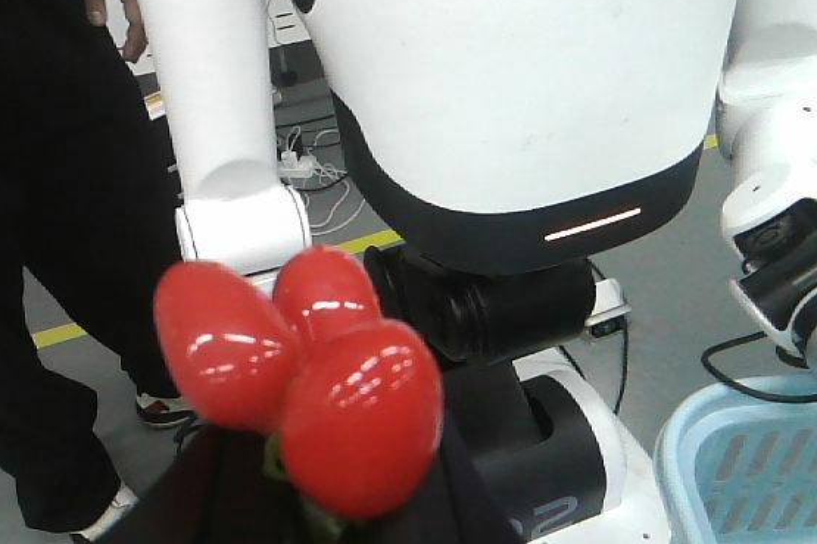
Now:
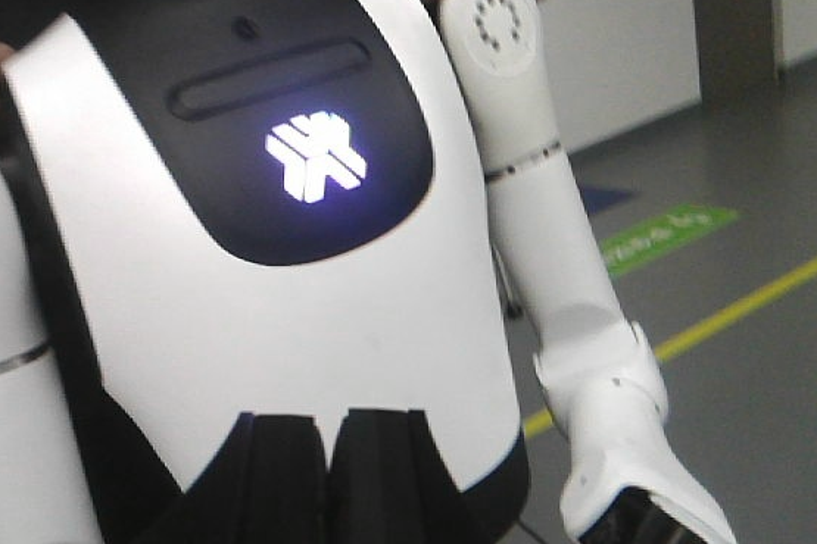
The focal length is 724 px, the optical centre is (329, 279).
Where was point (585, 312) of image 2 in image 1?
[798, 34]
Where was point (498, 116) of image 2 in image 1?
out of view
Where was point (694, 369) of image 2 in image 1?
hidden
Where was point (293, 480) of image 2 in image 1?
on the gripper
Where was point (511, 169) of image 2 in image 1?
out of view
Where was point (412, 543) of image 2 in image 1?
on the gripper
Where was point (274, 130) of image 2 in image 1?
out of view
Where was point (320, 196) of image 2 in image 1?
out of view
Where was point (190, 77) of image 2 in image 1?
out of view
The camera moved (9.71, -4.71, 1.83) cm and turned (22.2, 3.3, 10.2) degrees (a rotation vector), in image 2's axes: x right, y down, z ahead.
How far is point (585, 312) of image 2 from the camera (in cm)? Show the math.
In image 1: (798, 34)
Lens distortion: small
Without the rotation = (798, 34) rotated by (-22.2, -3.3, -10.2) degrees = (690, 258)
Disparity in x = 690 - 585 = 105 px
Pixels from centre = 690 - 329 = 361 px
Depth = (focal length * move right - pixels from centre * move ahead) / disparity = (724 * 9.71 - 361 * 1.83) / 105 = (7030.04 - 660.63) / 105 = 6369.41 / 105 = 60.7 cm
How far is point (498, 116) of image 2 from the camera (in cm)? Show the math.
In image 1: out of view, so can't triangulate
Depth: about 57.0 cm
